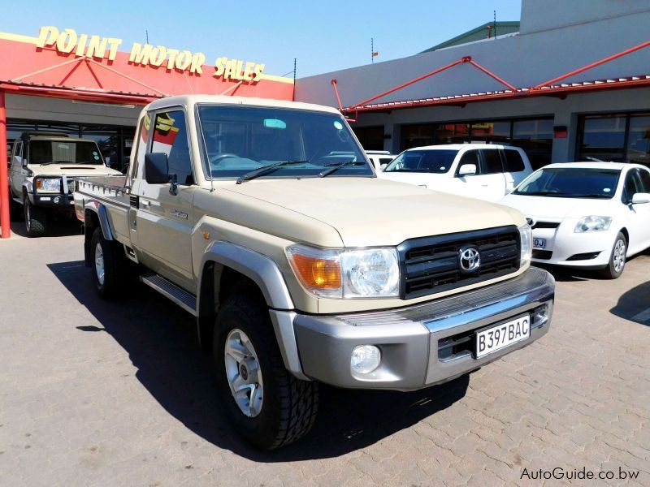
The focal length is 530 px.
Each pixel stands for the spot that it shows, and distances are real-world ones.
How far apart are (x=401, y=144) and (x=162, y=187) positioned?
13382 mm

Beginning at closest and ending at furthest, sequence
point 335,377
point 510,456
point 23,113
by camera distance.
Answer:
point 335,377
point 510,456
point 23,113

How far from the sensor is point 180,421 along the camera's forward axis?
3.31 metres

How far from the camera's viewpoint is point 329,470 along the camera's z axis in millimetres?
2826

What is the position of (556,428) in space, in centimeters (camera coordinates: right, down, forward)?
(143, 115, 327)

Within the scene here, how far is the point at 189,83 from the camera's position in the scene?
17141 millimetres

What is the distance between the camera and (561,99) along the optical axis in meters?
11.9

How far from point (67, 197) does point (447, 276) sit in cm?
909

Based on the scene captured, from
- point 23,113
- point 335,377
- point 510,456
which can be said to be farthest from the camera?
point 23,113

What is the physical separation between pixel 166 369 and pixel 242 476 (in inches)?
62.4

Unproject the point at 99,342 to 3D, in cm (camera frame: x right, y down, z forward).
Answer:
(-199, 87, 467)

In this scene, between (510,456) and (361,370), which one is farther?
(510,456)

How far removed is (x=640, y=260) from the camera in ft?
28.4

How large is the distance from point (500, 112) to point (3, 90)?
36.4 ft

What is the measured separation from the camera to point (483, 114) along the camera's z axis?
13852 mm

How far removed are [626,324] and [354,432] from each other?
353 cm

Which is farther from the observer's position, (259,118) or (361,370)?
(259,118)

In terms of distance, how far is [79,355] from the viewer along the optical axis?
14.3 feet

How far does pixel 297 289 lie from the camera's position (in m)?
2.55

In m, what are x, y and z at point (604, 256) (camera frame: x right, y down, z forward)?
(3.61, 0.17, 6.84)

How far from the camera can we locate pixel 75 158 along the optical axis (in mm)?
11234

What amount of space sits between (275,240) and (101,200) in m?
3.73

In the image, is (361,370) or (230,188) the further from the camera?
(230,188)
